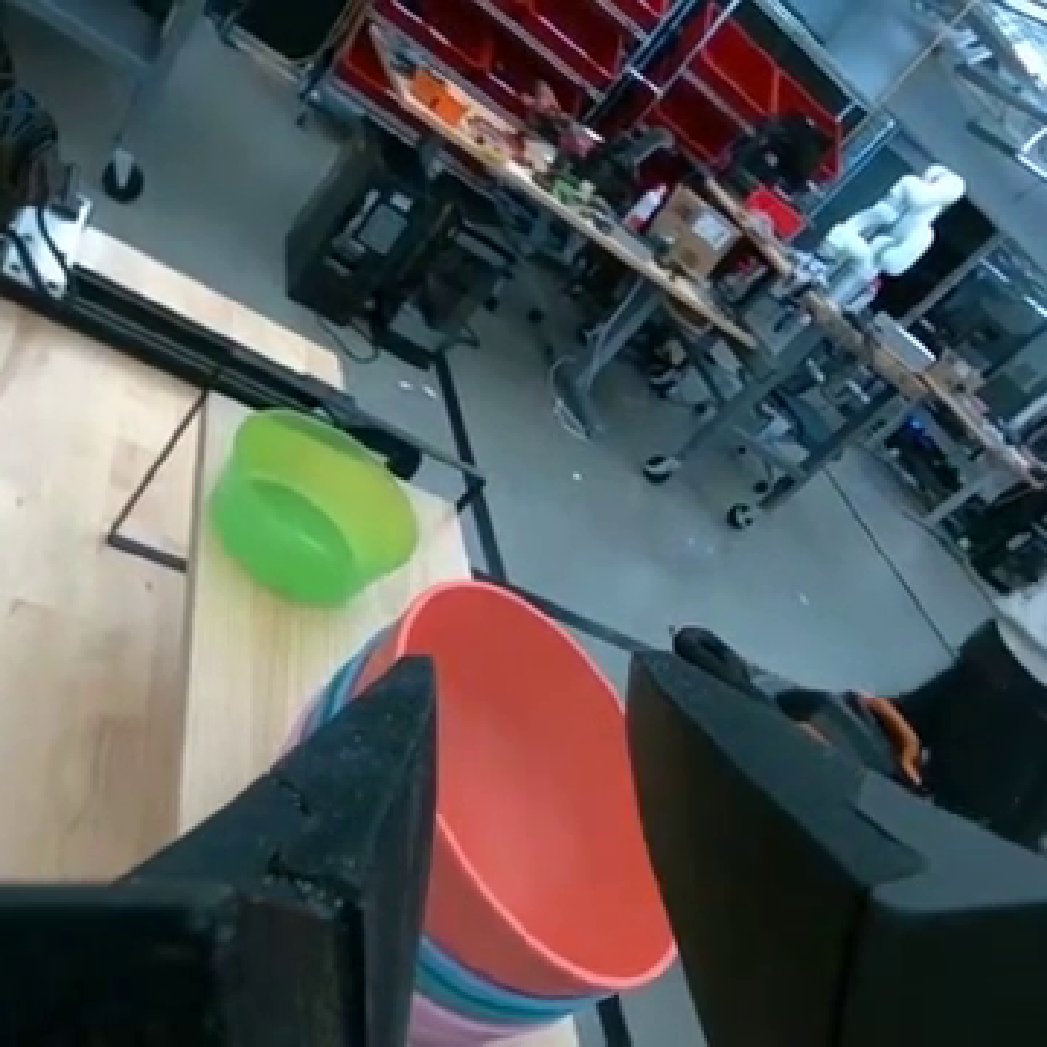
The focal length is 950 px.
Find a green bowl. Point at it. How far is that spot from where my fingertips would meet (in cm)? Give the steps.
Where the fingertips would meet: at (523, 695), depth: about 10.9 cm
Green bowl: at (306, 507), depth: about 52.2 cm
Ahead = object depth - fingertip depth = 52.2 - 10.9 = 41.3 cm
Right of the fingertips: about -7.9 cm
Down from the fingertips: about -3.4 cm
Straight-line distance = sqrt(ahead^2 + right^2 + down^2) = sqrt(41.3^2 + (-7.9)^2 + (-3.4)^2) = 42.2 cm
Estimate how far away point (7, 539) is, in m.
0.604
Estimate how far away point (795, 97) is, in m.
4.730
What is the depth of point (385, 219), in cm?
303.8
